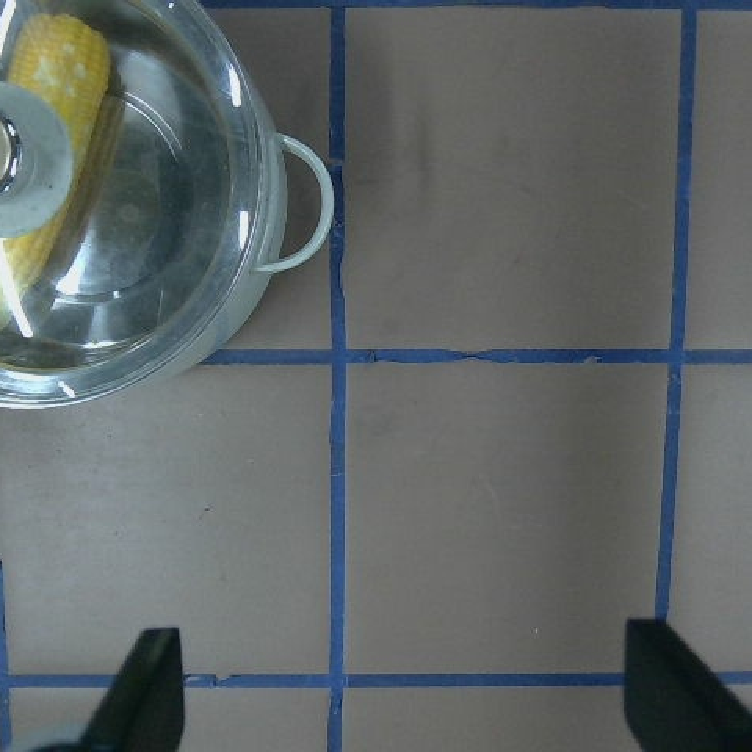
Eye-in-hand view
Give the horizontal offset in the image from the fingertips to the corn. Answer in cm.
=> 16.6 left
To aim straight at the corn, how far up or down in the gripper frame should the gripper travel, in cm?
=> 20.3 up
